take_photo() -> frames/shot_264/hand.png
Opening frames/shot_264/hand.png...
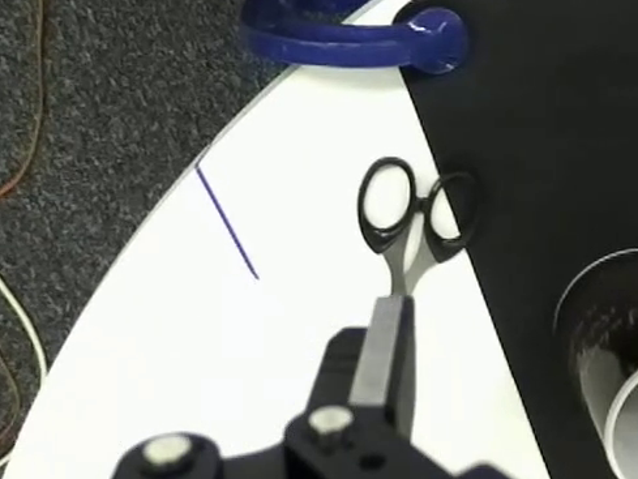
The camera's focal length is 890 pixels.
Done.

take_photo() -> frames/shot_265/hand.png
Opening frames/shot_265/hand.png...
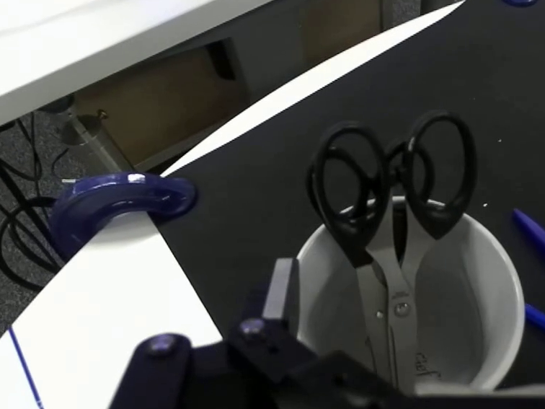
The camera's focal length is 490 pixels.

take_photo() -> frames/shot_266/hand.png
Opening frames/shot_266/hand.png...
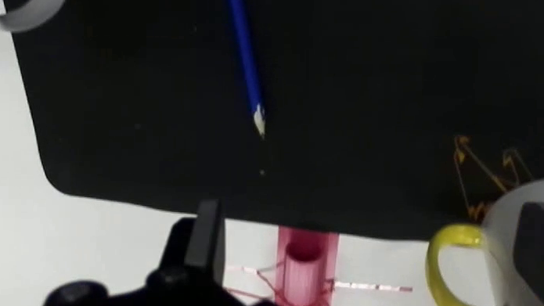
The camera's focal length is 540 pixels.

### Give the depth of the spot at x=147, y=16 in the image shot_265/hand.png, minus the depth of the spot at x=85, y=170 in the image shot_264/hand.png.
-765 mm

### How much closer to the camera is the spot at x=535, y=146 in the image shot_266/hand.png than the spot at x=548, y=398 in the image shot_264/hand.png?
168 mm

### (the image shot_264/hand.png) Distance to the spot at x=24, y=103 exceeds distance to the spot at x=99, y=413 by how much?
About 675 mm

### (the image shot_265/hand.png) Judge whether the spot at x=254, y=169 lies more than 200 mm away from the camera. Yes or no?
Yes

